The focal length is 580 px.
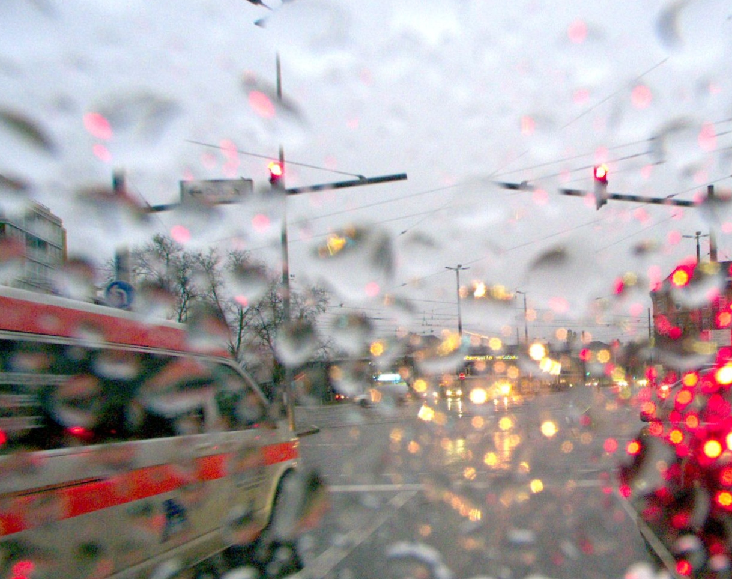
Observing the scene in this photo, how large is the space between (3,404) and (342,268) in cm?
1106

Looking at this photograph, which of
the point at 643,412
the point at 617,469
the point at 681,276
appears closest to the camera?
the point at 643,412

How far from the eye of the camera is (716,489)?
4.38 meters

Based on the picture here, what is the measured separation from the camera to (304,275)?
46.2ft

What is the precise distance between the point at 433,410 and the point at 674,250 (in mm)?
48634

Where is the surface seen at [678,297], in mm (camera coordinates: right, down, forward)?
(7203, 82, 12428)

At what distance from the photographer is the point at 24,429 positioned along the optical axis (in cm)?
304

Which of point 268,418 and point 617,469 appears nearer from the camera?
point 268,418

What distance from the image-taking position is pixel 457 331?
60090mm

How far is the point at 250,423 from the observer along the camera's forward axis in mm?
5149

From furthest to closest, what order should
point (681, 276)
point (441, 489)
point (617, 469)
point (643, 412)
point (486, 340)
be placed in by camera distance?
point (486, 340) > point (681, 276) > point (617, 469) > point (441, 489) > point (643, 412)

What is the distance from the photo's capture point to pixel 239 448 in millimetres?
5091

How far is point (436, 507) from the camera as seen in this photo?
716 cm

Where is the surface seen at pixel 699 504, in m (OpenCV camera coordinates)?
(2.87, 1.80, 4.38)

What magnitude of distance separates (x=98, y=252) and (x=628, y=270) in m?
11.4

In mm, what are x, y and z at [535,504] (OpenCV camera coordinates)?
(2154, 2694, 6923)

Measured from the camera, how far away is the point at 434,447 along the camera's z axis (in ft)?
192

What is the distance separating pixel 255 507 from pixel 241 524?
0.96 ft

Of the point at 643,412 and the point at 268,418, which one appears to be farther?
the point at 643,412

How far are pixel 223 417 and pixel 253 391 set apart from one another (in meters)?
0.64

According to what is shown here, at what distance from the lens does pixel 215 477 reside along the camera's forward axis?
4747mm

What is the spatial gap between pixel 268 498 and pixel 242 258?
886cm

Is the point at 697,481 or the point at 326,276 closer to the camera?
the point at 697,481
